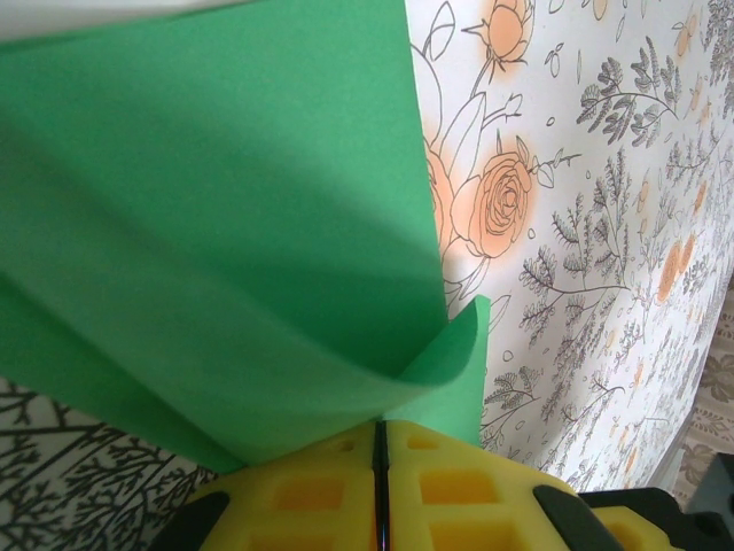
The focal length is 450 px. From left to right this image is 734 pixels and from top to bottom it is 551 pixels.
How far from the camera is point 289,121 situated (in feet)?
0.21

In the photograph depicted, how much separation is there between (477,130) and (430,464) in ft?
0.22

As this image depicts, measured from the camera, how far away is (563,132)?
12.4 cm

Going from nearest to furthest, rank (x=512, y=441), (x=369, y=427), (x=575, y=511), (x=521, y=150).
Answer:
(x=575, y=511) < (x=369, y=427) < (x=521, y=150) < (x=512, y=441)

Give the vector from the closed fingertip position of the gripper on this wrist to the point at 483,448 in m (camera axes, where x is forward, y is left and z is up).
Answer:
(0.044, -0.033, -0.019)

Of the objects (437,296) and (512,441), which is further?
(512,441)

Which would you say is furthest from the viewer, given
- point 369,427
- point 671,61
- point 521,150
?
point 671,61

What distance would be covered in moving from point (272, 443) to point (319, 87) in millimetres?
57

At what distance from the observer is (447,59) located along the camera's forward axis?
8.3 cm

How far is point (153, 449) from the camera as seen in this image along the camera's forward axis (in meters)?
0.06

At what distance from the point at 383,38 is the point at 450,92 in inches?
0.79

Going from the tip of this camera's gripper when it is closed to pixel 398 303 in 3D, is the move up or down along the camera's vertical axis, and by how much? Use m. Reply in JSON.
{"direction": "up", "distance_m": 0.029}

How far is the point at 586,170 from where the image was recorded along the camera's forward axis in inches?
5.59

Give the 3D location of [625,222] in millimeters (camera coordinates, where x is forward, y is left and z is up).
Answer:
(184, -106, 22)

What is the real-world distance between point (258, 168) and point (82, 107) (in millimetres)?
22

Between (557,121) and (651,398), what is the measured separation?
31.0 centimetres

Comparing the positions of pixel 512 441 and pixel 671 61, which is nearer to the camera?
pixel 512 441

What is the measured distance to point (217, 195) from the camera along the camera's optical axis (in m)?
0.06

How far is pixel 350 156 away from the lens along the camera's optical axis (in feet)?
0.24

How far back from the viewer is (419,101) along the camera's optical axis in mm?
80

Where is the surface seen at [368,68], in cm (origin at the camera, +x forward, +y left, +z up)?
(7.1, 0.0, 3.3)

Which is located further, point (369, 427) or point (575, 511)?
point (369, 427)

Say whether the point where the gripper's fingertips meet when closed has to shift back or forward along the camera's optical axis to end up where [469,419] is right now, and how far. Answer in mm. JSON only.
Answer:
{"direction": "forward", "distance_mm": 27}

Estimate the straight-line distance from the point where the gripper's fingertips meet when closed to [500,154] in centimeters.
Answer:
7.0

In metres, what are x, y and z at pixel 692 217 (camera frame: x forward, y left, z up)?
(0.279, -0.203, 0.037)

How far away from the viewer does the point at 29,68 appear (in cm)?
4.2
